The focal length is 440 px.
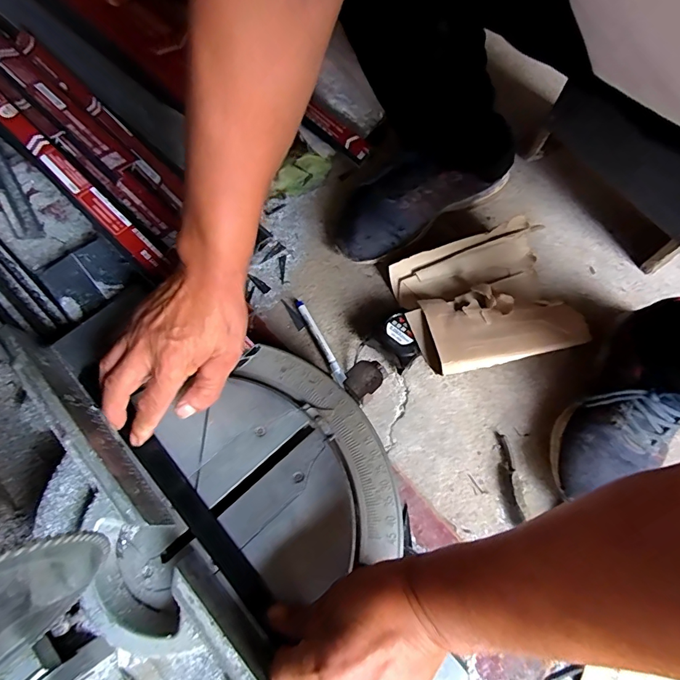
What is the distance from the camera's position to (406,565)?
1.015 feet

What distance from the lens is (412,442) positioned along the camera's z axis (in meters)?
0.53

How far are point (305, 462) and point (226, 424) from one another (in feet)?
0.28

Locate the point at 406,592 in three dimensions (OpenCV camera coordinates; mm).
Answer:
(45, 171, 296)

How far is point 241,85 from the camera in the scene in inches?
11.08

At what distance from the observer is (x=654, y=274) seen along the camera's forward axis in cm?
62.4

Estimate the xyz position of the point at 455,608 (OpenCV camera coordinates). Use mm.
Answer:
(71, 166, 270)

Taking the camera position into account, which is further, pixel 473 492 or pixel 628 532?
pixel 473 492

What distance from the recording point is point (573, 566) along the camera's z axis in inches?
8.62

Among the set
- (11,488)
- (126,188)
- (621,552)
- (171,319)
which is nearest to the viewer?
(621,552)

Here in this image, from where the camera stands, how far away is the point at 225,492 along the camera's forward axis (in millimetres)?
400

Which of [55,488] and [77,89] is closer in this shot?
[55,488]

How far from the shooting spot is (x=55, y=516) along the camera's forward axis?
15.23 inches

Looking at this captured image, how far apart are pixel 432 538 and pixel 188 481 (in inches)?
10.02

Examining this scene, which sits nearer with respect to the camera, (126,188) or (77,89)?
(126,188)

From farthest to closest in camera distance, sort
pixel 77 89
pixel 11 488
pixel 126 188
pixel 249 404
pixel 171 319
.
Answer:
1. pixel 77 89
2. pixel 126 188
3. pixel 11 488
4. pixel 249 404
5. pixel 171 319

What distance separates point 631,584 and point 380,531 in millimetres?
242

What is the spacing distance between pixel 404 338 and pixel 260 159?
0.931 ft

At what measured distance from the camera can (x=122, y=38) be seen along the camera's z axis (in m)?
0.61

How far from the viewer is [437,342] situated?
1.697 feet

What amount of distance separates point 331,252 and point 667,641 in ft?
1.73

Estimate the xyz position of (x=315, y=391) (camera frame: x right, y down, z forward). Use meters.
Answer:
(-0.025, 0.053, 0.451)

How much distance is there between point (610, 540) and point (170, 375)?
12.39 inches
